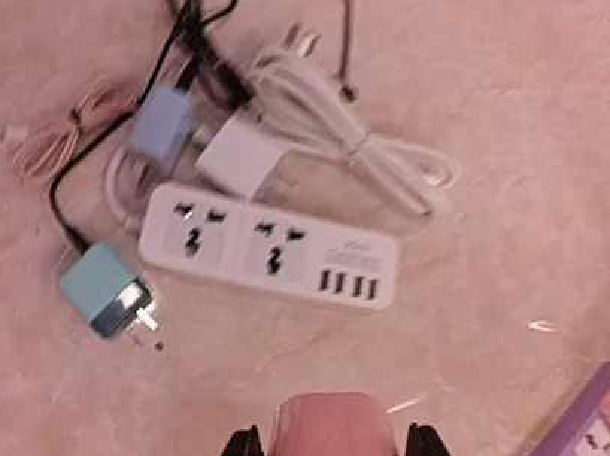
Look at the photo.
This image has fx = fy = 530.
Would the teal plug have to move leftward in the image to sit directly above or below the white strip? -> no
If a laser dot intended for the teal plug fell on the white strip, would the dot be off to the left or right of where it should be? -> right
